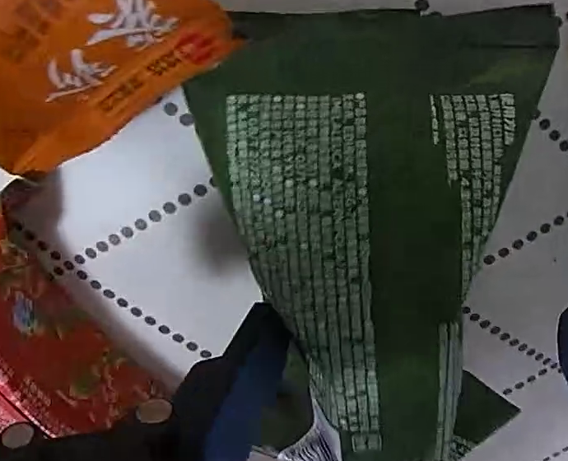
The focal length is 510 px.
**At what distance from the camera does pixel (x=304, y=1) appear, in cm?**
10.9 cm

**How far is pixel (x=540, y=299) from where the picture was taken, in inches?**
5.7 in

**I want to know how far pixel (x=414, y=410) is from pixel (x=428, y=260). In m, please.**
0.033 m

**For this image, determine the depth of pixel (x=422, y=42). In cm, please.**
9.4 cm

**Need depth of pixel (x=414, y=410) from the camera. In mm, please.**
99 mm

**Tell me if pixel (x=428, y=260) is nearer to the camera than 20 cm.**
Yes

